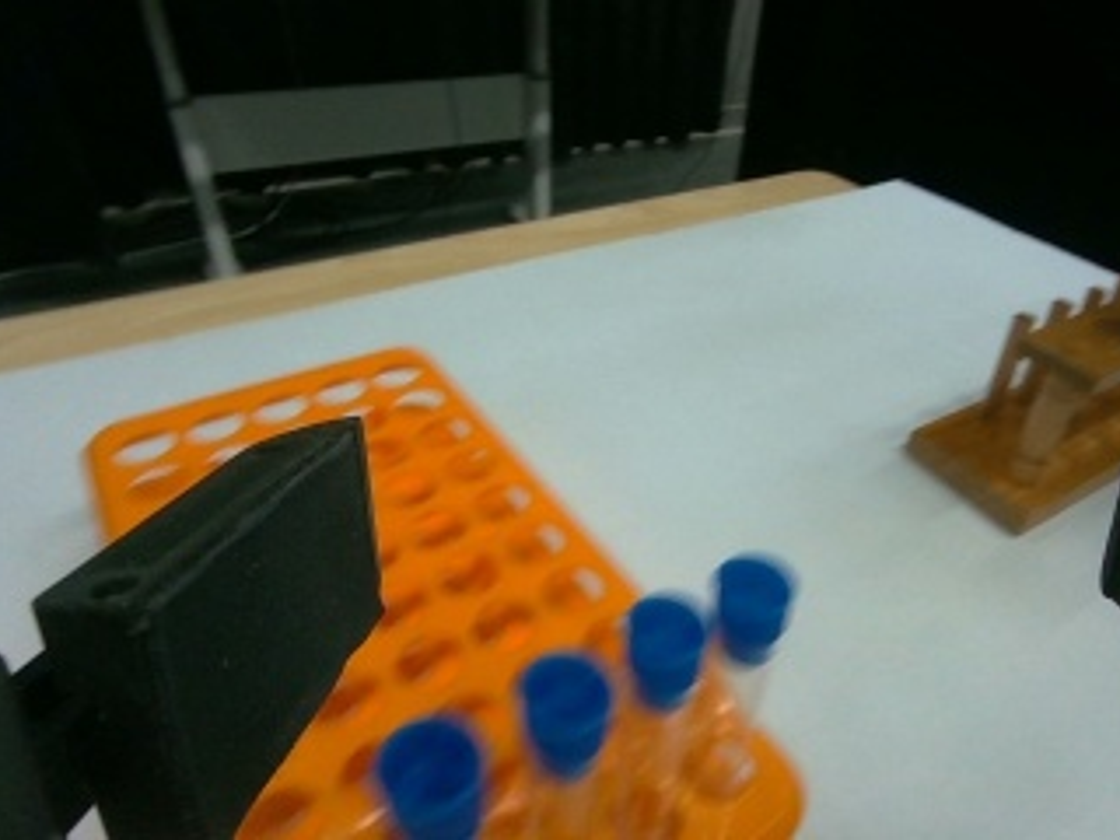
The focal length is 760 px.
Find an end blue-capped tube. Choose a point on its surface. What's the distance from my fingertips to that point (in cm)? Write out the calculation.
Where the fingertips would meet: pixel (733, 471), depth ≈ 11.4 cm
End blue-capped tube: pixel (428, 768), depth ≈ 11.3 cm
Forward = object depth - fingertip depth = 11.3 - 11.4 = -0.1 cm
Right of the fingertips ≈ -4.5 cm
Down from the fingertips ≈ 4.4 cm
Distance = √(forward² + right² + down²) = √((-0.1)² + (-4.5)² + 4.4²) = 6.3 cm
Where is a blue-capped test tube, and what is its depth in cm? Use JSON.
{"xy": [754, 575], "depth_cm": 15.3}
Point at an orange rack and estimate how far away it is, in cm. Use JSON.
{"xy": [502, 586], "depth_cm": 22.7}
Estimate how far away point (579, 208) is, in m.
2.210
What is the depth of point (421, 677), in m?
0.206
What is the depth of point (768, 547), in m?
0.317
